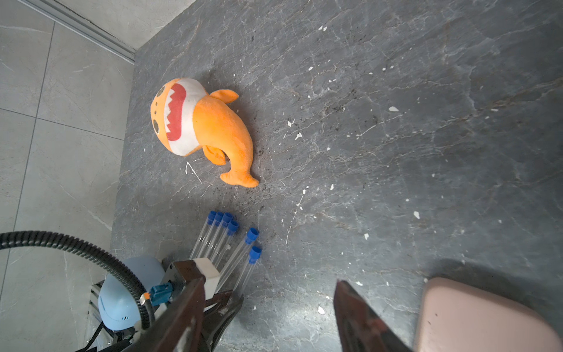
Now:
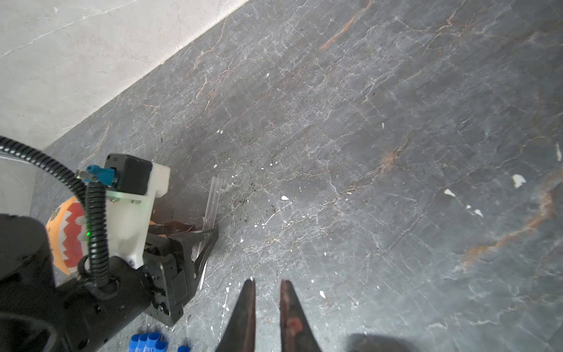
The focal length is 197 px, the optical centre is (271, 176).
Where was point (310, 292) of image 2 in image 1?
[401, 210]
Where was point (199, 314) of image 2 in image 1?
[271, 207]
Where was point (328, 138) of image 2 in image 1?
[483, 37]
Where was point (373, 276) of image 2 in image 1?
[497, 209]
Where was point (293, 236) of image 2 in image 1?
[394, 151]
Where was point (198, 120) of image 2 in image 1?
[297, 15]
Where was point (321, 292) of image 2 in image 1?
[416, 212]
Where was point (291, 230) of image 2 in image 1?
[393, 145]
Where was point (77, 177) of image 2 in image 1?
moved
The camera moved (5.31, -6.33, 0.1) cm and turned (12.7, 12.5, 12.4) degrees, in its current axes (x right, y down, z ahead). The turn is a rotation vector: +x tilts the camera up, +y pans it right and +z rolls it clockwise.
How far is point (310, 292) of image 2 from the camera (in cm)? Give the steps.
Same point in image 1: (401, 210)
Lens distortion: small, but non-square pixels can throw off triangulation
Estimated depth ≈ 21.2 cm
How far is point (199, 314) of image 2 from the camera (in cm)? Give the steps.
Same point in image 1: (271, 207)
Lens distortion: small, but non-square pixels can throw off triangulation
Estimated depth ≈ 26.0 cm
